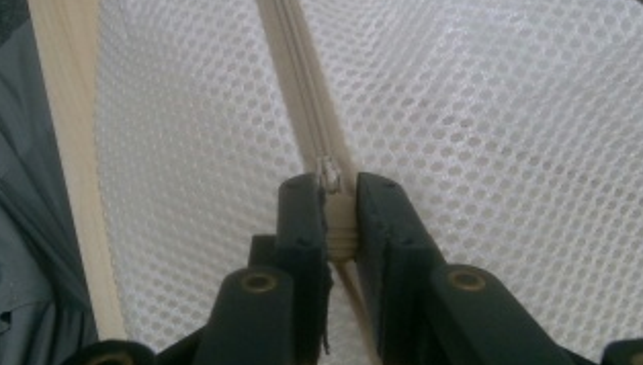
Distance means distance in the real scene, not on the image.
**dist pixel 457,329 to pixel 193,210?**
97 millimeters

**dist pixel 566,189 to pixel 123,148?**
144 millimeters

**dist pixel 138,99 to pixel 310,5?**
72 millimeters

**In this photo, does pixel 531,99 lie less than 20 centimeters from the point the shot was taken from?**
yep

